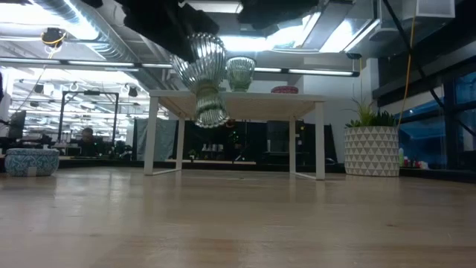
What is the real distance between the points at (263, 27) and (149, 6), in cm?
18.3
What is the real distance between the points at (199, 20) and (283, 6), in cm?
12.4
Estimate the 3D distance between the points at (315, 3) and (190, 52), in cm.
15.6
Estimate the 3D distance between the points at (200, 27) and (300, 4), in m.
0.145
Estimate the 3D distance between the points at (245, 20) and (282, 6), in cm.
4.6
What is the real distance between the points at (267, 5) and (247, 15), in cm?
3.4
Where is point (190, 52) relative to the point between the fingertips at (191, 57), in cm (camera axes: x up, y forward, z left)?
0.3, -0.7, 0.0
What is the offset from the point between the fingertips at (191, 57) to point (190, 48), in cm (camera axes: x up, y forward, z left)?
0.8, -0.5, 0.1
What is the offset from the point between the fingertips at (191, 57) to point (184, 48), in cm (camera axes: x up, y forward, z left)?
0.8, -0.6, 0.7
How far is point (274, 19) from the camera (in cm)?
32.4
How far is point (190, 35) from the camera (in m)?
0.273
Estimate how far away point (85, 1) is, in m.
0.226
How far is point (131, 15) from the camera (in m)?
0.251
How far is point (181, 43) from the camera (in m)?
0.253
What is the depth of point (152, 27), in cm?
26.2
